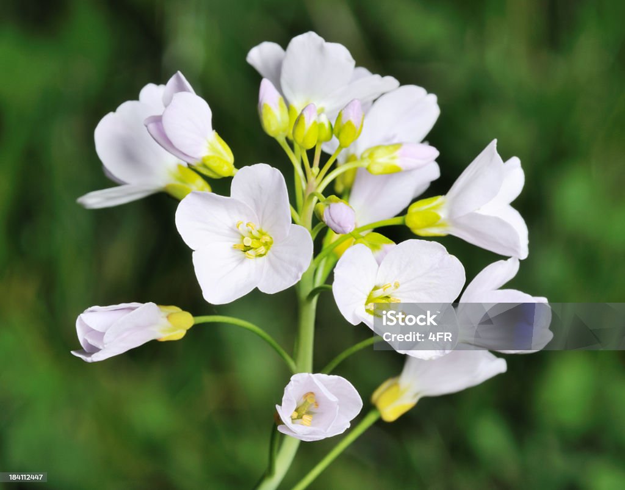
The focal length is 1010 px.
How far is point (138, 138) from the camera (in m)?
0.12
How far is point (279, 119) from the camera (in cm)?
11.8
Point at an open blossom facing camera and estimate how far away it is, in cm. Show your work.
Location: (316, 74)
Edge pixels: (248, 56), (395, 87)
Size in pixels = √((395 - 248)² + (87 - 56)²) = 150 px
True size ≈ 1.8 cm
Depth = focal length × true size / size in pixels = 1010 × 1.8 / 150 = 12.1 cm
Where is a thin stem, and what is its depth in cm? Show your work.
Location: (251, 329)
Edge pixels: (196, 316), (294, 361)
Size in pixels = √((294 - 196)² + (361 - 316)²) = 108 px
True size ≈ 1.2 cm
Depth = focal length × true size / size in pixels = 1010 × 1.2 / 108 = 11.2 cm
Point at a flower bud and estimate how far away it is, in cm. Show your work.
Location: (127, 327)
Edge pixels: (78, 337), (191, 316)
Size in pixels = √((191 - 78)² + (337 - 316)²) = 115 px
True size ≈ 1.2 cm
Depth = focal length × true size / size in pixels = 1010 × 1.2 / 115 = 10.5 cm
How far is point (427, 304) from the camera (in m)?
0.11
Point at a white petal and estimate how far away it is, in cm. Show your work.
Location: (449, 371)
Edge pixels: (399, 381), (504, 363)
Size in pixels = √((504 - 399)² + (381 - 363)²) = 107 px
True size ≈ 1.3 cm
Depth = focal length × true size / size in pixels = 1010 × 1.3 / 107 = 12.3 cm
